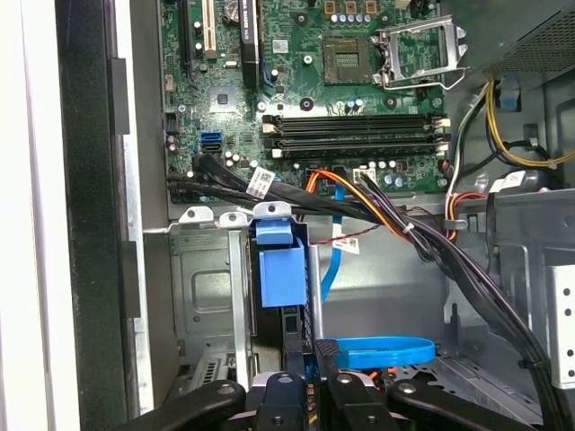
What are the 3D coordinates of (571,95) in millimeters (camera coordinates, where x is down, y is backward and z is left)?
(-110, -312, -253)

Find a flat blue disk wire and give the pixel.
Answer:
(385,349)

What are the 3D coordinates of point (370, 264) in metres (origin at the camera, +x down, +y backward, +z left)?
(0.041, -0.328, -0.078)

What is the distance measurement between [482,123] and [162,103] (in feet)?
0.941

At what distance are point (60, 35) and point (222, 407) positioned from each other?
0.149 meters

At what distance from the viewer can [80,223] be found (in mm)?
139

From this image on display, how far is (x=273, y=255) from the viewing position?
162 millimetres

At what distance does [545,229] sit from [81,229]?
0.820 ft

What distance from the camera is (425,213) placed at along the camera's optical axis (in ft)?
1.053

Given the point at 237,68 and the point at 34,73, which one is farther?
the point at 237,68

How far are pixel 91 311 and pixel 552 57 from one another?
346mm

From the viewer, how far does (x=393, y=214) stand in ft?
0.842

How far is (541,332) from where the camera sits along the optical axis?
22.1cm

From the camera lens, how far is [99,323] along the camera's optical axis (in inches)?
5.47

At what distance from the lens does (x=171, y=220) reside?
0.303 m

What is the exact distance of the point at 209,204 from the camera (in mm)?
298

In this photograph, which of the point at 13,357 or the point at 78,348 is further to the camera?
the point at 13,357

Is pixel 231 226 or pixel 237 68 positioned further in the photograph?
pixel 237 68
